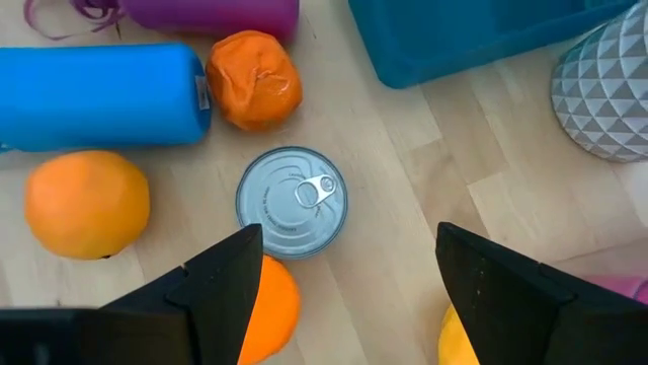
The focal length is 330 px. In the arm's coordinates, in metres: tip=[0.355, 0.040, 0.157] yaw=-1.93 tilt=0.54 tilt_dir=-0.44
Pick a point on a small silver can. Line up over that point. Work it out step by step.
Small silver can: at (292, 201)
Where the gripper would land: (326, 238)
Gap right in the picture ≈ -0.026 m
Gap up in the picture ≈ 0.027 m
Picture right, in the arm's axes = (cos(yaw), sin(yaw)) = (cos(-1.93), sin(-1.93)) = (-0.352, -0.936)
Picture up, in the arm's axes = (-sin(yaw), cos(yaw)) = (0.936, -0.352)
Move = gap right * picture right + gap up * picture up = -0.026 * (-0.352, -0.936) + 0.027 * (0.936, -0.352) = (0.034, 0.015) m
Goal = tip + move = (0.355, 0.040) + (0.034, 0.015) = (0.389, 0.055) m
Distance to move = sqrt(0.034^2 + 0.015^2) = 0.037 m
Lined up before moving (within 0.02 m)? 0.037 >= 0.02, so no
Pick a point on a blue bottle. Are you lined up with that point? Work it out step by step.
Blue bottle: at (102, 93)
Where the gripper would land: (326, 238)
Gap right in the picture ≈ -0.152 m
Gap up in the picture ≈ 0.094 m
Picture right, in the arm's axes = (cos(yaw), sin(yaw)) = (cos(-1.93), sin(-1.93)) = (-0.352, -0.936)
Picture up, in the arm's axes = (-sin(yaw), cos(yaw)) = (0.936, -0.352)
Move = gap right * picture right + gap up * picture up = -0.152 * (-0.352, -0.936) + 0.094 * (0.936, -0.352) = (0.141, 0.109) m
Goal = tip + move = (0.355, 0.040) + (0.141, 0.109) = (0.496, 0.149) m
Distance to move = sqrt(0.141^2 + 0.109^2) = 0.178 m
Lined up (within 0.02 m)? 0.178 >= 0.02, so no
